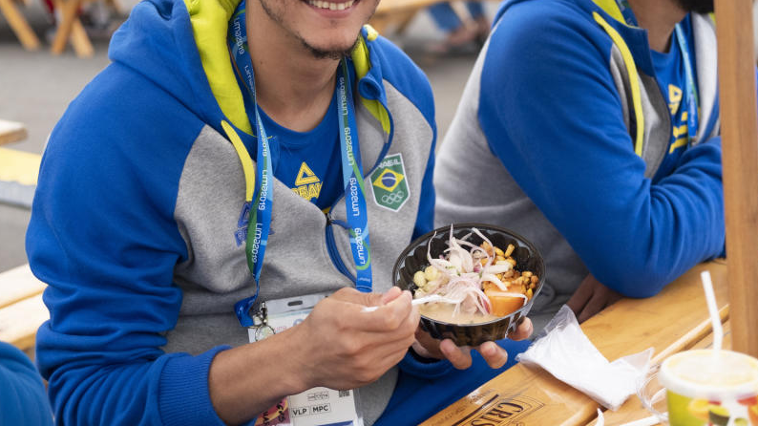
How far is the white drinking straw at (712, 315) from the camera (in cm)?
101.7
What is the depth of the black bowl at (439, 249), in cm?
167.1
